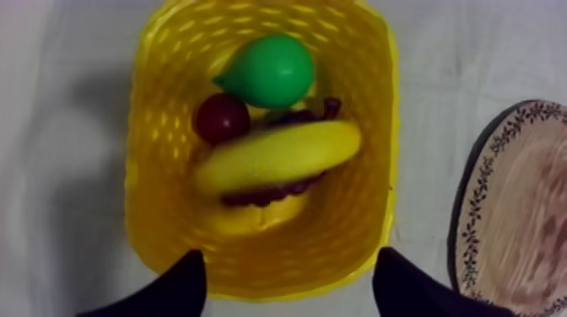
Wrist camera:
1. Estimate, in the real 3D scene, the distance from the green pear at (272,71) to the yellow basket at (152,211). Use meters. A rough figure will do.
about 0.15 m
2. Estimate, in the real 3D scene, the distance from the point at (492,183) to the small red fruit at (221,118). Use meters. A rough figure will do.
about 0.32 m
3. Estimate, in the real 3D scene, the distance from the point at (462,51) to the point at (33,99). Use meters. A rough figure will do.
about 0.55 m
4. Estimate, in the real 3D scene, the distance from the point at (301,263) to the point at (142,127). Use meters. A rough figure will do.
about 0.16 m
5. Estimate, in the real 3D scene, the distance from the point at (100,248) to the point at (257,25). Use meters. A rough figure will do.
about 0.31 m
